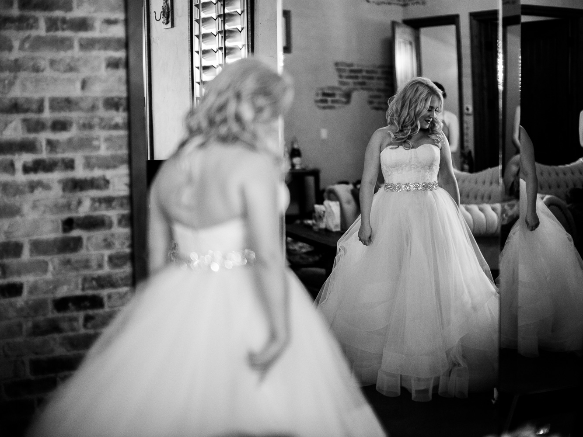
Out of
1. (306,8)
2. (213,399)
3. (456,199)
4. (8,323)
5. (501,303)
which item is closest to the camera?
(213,399)

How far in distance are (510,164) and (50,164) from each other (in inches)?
72.3

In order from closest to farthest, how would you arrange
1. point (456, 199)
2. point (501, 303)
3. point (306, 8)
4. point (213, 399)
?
point (213, 399) → point (501, 303) → point (456, 199) → point (306, 8)

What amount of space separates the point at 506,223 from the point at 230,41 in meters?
1.78

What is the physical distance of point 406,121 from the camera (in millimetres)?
3544

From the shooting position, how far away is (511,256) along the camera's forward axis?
2.72 meters

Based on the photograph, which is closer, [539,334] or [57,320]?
[57,320]

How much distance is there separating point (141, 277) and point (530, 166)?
1724mm

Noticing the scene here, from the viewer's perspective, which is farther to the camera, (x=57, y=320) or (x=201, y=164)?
(x=57, y=320)

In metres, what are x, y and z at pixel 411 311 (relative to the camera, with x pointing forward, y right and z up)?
(3.20, 0.63, -0.49)

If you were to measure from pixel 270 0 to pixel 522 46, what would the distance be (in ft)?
4.53

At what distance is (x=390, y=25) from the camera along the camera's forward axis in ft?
28.7

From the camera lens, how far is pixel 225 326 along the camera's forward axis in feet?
5.35

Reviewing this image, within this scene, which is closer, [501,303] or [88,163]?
[88,163]

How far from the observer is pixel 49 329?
2198 mm

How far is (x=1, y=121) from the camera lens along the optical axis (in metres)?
2.10

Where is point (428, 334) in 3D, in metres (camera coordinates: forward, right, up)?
(3.15, 0.70, -0.60)

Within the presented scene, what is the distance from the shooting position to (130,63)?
85.2 inches

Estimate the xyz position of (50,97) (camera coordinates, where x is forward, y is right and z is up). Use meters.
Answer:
(2.13, -0.83, 0.42)

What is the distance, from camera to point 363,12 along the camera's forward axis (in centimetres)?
853

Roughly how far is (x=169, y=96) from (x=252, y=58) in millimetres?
1307

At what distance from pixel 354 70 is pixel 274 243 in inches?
290

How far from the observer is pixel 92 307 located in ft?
7.34
